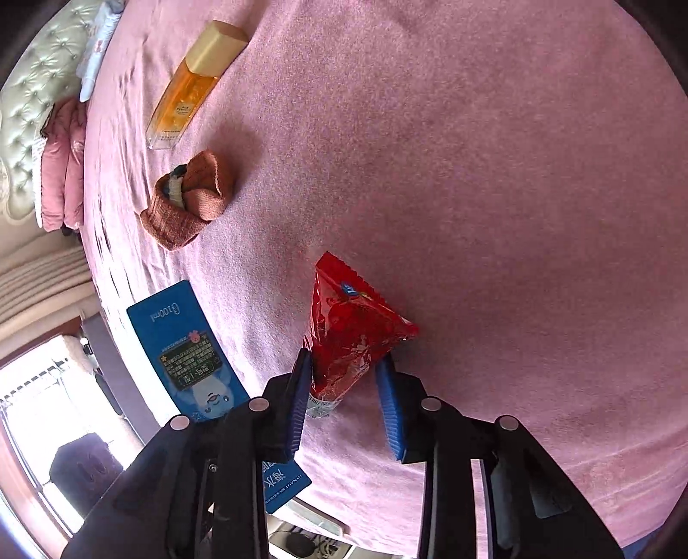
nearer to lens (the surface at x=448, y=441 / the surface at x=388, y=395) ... The surface at x=448, y=441.
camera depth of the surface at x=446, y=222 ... 9.4 centimetres.
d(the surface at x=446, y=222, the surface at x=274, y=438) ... 9.6 centimetres.
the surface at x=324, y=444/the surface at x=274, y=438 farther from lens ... The surface at x=324, y=444.
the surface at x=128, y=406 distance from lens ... 123.3 centimetres.
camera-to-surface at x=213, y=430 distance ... 6.9 centimetres.
